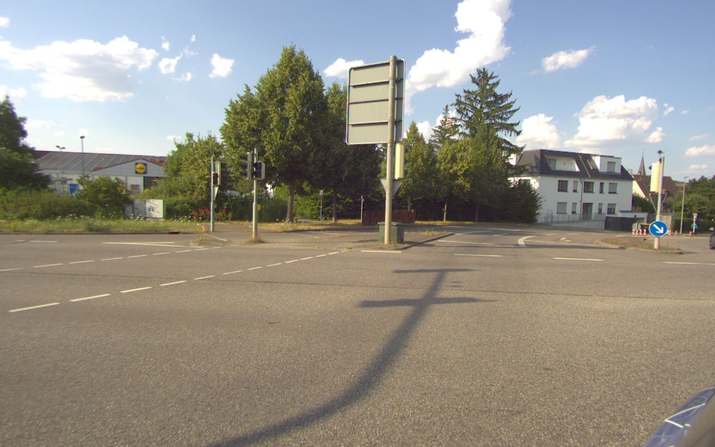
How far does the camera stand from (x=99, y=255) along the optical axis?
10.5m

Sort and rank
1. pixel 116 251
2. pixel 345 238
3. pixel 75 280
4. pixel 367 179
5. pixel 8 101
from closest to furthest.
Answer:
pixel 75 280 < pixel 116 251 < pixel 345 238 < pixel 367 179 < pixel 8 101

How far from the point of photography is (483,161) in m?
42.2

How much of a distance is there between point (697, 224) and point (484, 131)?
43.7m

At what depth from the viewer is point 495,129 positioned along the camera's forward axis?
43.2m

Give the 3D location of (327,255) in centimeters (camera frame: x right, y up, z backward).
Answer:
(-84, -86, -1162)

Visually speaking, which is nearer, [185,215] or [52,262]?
[52,262]

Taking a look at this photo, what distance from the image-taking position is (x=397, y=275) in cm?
872

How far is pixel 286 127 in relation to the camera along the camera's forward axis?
21.5 metres

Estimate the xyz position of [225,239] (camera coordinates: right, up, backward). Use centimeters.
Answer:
(-493, -57, -1529)

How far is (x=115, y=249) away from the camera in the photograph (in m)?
11.9

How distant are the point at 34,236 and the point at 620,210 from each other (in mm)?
69083

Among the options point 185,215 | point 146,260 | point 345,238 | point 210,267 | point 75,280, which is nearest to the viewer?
point 75,280

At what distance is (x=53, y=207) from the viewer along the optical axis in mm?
21019

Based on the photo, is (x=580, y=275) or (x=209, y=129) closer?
(x=580, y=275)

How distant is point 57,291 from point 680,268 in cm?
1364

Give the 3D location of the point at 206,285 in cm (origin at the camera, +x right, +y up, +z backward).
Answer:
(-264, -104, -721)

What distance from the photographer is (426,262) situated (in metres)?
10.8

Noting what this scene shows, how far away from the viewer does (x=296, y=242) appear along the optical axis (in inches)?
576

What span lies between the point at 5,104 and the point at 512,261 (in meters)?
38.0

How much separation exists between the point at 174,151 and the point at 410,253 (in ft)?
113

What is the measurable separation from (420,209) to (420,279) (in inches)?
1353

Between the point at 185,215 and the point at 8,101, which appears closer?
the point at 185,215
